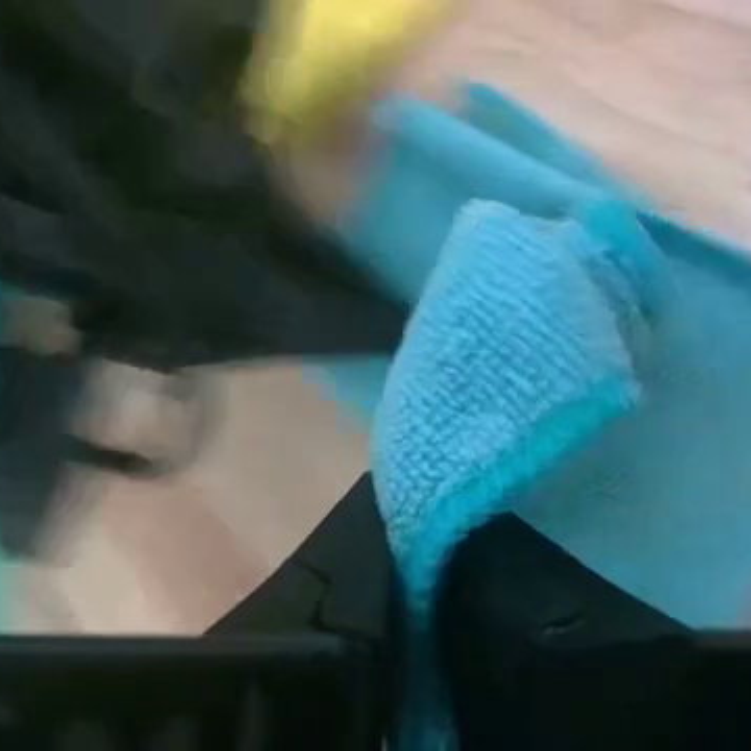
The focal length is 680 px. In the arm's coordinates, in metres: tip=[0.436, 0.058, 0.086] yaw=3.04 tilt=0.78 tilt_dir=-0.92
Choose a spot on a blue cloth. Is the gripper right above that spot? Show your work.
Blue cloth: pixel (593, 309)
Going straight down, the gripper lands at: (568, 498)
Error right in the picture ≈ 0.032 m
Error up in the picture ≈ 0.025 m
Picture right, in the arm's axes = (cos(yaw), sin(yaw)) = (cos(3.04), sin(3.04)) = (-0.995, 0.101)
Picture up, in the arm's axes = (-sin(yaw), cos(yaw)) = (-0.101, -0.995)
Move = error right · picture right + error up · picture up = 0.032 · (-0.995, 0.101) + 0.025 · (-0.101, -0.995) = (-0.034, -0.022) m
Goal = tip + move = (0.436, 0.058) + (-0.034, -0.022) = (0.402, 0.036) m
Distance to move = √((-0.034)² + (-0.022)²) = 0.040 m
Lined up (within 0.02 m)? 0.040 ≥ 0.02, so no
